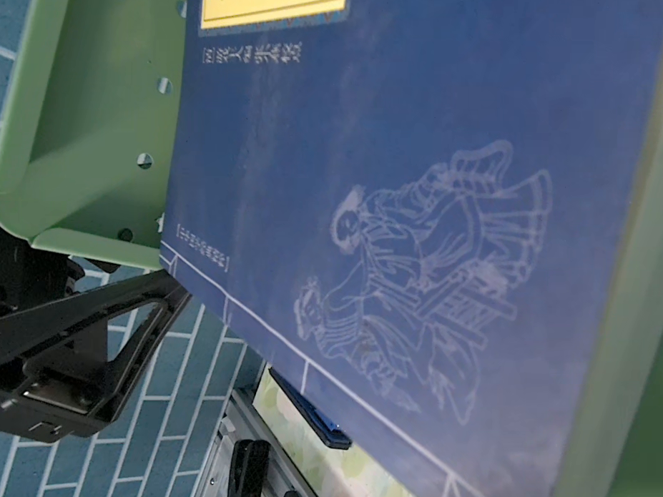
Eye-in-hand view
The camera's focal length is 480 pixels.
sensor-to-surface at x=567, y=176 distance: 6.6 cm.
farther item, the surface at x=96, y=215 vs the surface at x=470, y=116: The surface at x=96, y=215.
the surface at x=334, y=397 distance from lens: 11.2 cm.
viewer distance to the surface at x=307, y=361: 12.3 cm.
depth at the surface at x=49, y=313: 20.2 cm.
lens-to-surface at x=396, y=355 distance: 9.5 cm.
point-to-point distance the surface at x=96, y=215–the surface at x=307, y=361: 12.9 cm.
